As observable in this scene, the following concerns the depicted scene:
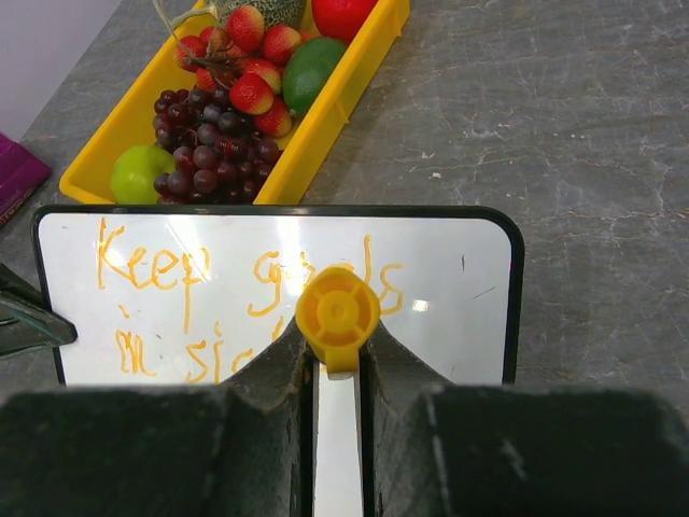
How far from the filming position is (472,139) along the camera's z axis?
380mm

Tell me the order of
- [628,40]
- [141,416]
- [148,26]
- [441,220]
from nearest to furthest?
[141,416] → [441,220] → [628,40] → [148,26]

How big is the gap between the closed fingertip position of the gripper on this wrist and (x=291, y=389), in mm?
74

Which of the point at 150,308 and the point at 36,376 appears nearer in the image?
the point at 150,308

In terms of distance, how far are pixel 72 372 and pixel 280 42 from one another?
34.2 centimetres

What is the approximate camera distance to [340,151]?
0.419 meters

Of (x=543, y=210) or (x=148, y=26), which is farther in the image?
(x=148, y=26)

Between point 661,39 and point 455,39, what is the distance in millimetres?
181

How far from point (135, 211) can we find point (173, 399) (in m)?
0.242

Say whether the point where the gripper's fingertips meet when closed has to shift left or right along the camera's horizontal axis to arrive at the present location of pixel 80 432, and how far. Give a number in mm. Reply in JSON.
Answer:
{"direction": "left", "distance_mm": 18}

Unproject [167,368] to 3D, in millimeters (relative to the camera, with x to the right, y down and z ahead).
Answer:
(-111, 69, 264)

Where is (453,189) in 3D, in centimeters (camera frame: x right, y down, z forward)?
(9.6, -6.1, 36.5)

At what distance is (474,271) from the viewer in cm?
19.8

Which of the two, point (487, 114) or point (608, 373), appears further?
point (487, 114)

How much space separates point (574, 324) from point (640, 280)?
0.056 meters

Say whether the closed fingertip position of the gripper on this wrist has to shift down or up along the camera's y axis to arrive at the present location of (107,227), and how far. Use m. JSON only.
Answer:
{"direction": "up", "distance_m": 0.037}

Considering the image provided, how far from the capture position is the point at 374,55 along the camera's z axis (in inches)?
16.84

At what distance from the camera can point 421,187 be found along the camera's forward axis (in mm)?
374

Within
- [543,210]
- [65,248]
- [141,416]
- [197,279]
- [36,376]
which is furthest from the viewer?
[36,376]

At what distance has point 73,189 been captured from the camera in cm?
41.7

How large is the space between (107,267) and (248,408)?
261mm

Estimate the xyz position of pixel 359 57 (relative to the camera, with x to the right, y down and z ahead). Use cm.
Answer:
(1.5, -18.6, 38.7)

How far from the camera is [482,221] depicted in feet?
0.633

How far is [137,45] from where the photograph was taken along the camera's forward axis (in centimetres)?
61.7

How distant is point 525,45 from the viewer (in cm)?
40.8

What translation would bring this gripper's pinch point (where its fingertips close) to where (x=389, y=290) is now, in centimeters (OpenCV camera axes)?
(2.6, -0.3, 6.2)

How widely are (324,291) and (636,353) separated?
0.278 meters
